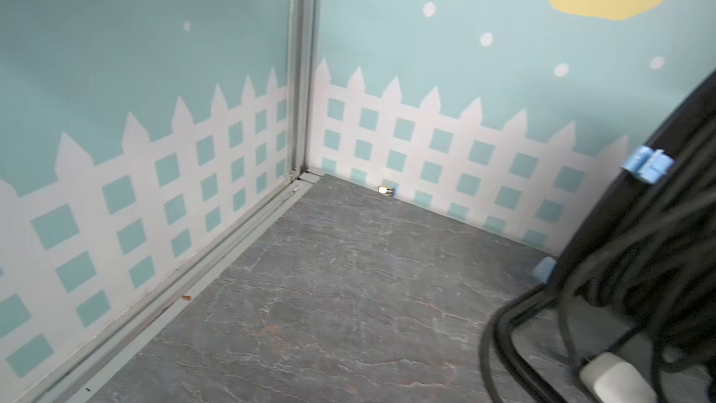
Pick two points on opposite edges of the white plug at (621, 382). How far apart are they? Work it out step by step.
Real span ≈ 3.9 cm
Edge pixels: (600, 402), (636, 370)
Apparent span = √((636 − 600)² + (402 − 370)²) = 48 px
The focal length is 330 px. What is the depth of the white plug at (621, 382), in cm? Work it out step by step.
Depth = focal length × real span / apparent span = 330 × 3.9 / 48 = 26.8 cm
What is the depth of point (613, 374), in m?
0.284
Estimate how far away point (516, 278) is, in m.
0.429
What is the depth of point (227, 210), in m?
0.483
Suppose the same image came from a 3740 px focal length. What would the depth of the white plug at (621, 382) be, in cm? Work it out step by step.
Depth = focal length × real span / apparent span = 3740 × 3.9 / 48 = 303.9 cm
